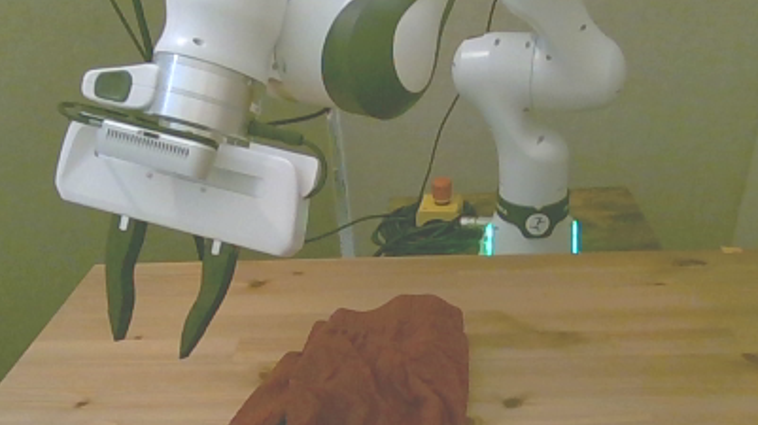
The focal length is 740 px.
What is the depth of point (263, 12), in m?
0.549
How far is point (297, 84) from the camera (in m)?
0.608
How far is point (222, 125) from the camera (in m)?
0.551
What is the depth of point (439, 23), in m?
0.616
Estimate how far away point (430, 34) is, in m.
0.593
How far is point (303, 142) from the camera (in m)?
0.569
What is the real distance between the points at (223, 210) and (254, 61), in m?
0.115
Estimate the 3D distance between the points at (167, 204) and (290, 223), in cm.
9.9
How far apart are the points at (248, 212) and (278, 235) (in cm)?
2.9
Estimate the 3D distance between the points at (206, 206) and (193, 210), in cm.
1.1
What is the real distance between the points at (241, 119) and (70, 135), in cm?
13.6
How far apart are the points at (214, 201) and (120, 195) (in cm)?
7.7
